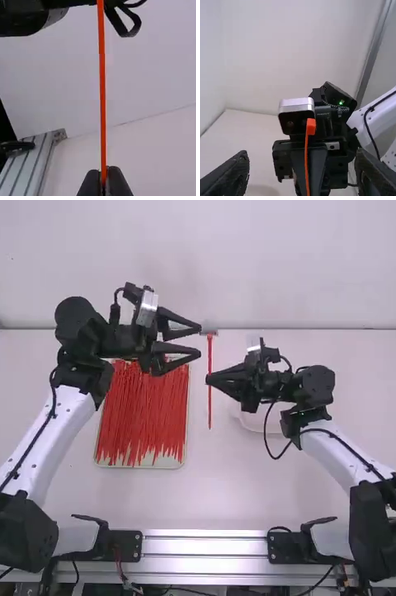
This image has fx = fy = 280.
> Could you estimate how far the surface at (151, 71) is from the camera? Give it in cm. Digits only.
84.2
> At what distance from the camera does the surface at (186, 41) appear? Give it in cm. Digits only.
81.2
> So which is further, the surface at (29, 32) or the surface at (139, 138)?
surface at (139, 138)
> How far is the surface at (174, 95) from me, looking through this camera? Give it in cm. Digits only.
87.0
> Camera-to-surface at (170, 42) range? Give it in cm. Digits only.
81.2
